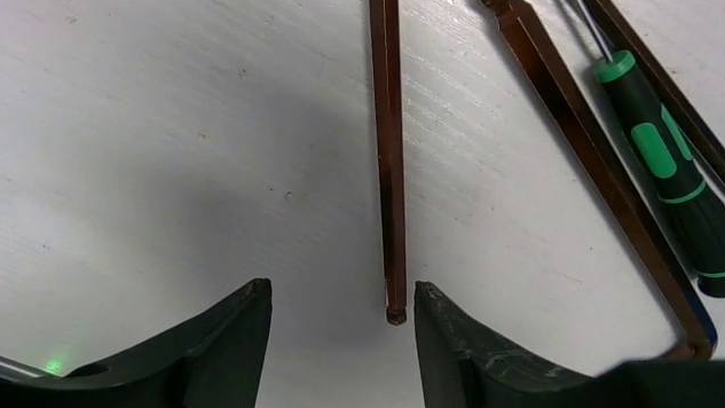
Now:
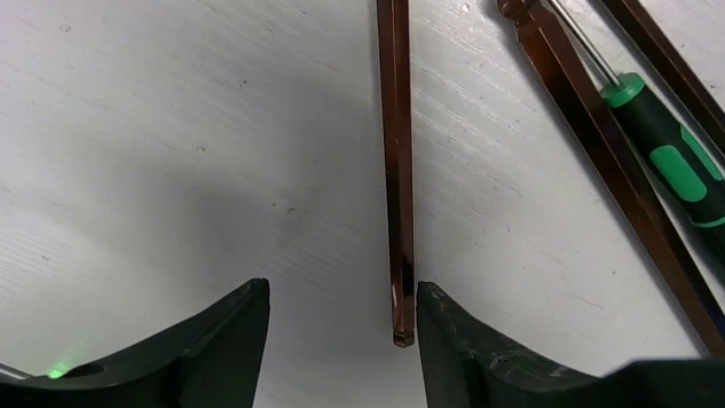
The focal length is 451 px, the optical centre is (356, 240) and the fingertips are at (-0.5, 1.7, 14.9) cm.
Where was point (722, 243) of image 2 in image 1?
[683, 218]
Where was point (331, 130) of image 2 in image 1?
[326, 116]
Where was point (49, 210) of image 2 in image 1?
[50, 199]
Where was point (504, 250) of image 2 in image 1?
[489, 228]
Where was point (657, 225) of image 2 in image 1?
[630, 201]
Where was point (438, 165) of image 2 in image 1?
[426, 148]
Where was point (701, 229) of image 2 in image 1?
[667, 205]
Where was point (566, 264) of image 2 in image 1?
[546, 240]
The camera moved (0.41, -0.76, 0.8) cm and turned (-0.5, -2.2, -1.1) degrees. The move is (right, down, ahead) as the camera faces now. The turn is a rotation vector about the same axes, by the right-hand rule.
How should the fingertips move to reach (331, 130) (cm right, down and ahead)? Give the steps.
Match in image 1: (326, 116)
Lens distortion: small
Corrected for the turn = (326, 116) rotated by (0.5, 2.2, 1.1) degrees = (346, 112)
Shift in y = 112 − 130 = -18 px
Pixels from centre = 112 − 240 = -128 px
Depth = (focal length × move down − pixels from centre × move ahead) ÷ shift = (451 × (-0.76) − (-128) × 0.8) ÷ (-18) = (-342.76 − (-102.4)) ÷ (-18) = -240.36 ÷ (-18) = 13.4 cm
Right of the camera = (x − centre x) × depth ÷ focal length = (331 − 356) × 13.4 ÷ 451 = -0.7 cm
Down from the camera = (y − centre y) × depth ÷ focal length = (130 − 240) × 13.4 ÷ 451 = -3.3 cm
From the fingertips = (right, down, depth) − fingertips = (-0.7, -3.3, 13.4) − (-0.5, 1.7, 14.9) = (-0.2, -5.0, -1.5) cm
Would the fingertips close on that exact spot? no
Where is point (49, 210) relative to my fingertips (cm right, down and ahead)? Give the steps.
Match in image 1: (50, 199)
Lens distortion: small
Corrected for the turn = (50, 199) rotated by (0.5, 2.2, 1.1) degrees = (75, 191)
Shift in x = 75 − 49 = 26 px
Pixels from centre = 75 − 356 = -281 px
Depth = (focal length × move right − pixels from centre × move ahead) ÷ shift = (451 × 0.41 − (-281) × 0.8) ÷ 26 = (184.91 − (-224.8)) ÷ 26 = 409.71 ÷ 26 = 15.8 cm
Right of the camera ≈ -10.9 cm
Down from the camera ≈ -1.1 cm
From the fingertips = (right, down, depth) − fingertips = (-10.9, -1.1, 15.8) − (-0.5, 1.7, 14.9) = (-10.4, -2.8, 0.9) cm
Would the fingertips close on that exact spot? no
